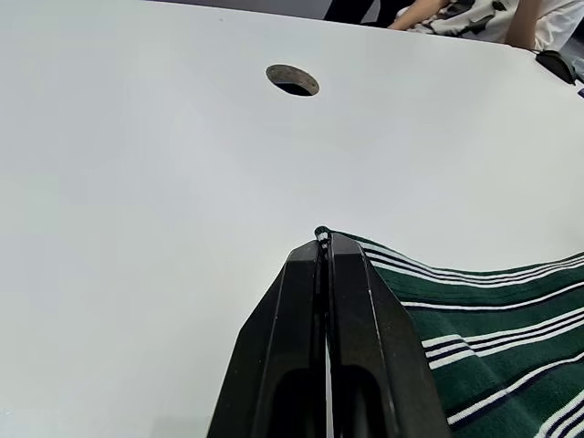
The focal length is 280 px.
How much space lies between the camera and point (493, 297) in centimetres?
17.0

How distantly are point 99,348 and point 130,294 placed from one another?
0.025m

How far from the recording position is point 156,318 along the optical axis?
13.2 centimetres

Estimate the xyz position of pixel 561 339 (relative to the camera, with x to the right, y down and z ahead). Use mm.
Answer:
(163, 66, 169)

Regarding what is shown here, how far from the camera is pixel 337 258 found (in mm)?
76

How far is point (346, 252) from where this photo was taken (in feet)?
0.258

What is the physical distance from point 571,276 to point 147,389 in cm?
28.6

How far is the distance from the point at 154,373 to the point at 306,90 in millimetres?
275

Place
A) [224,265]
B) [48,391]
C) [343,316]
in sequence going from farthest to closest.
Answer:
1. [224,265]
2. [48,391]
3. [343,316]

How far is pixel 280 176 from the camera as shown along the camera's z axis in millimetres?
205

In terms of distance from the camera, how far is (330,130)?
256mm

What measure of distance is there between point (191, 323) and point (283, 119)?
0.615ft

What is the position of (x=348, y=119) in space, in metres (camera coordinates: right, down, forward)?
(0.048, -0.113, 0.273)

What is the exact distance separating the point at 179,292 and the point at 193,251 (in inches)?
0.97

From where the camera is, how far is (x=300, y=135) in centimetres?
24.1

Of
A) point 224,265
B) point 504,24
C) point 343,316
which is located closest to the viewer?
point 343,316

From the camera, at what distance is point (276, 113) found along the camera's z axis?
0.816 feet

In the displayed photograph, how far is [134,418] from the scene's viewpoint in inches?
4.33

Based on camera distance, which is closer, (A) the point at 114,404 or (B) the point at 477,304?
(A) the point at 114,404

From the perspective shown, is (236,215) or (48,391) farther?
(236,215)

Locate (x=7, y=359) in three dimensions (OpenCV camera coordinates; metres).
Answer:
(-0.118, 0.051, 0.109)

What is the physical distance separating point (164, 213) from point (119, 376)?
87 mm

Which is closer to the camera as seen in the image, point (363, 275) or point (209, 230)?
point (363, 275)
